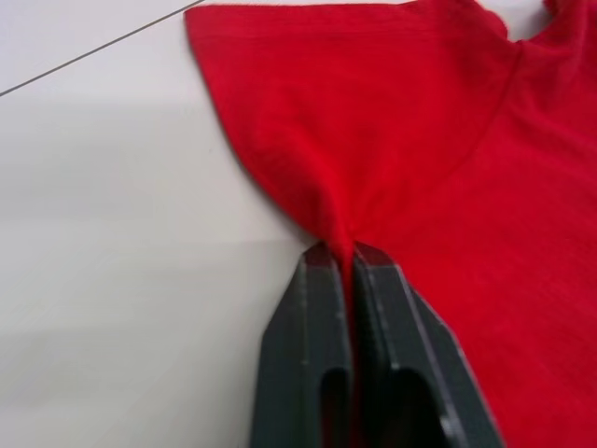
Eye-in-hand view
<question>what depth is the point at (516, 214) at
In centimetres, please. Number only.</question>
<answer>10.7</answer>
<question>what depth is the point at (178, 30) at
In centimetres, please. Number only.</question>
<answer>13.5</answer>
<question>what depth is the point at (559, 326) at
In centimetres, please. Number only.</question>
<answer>9.1</answer>
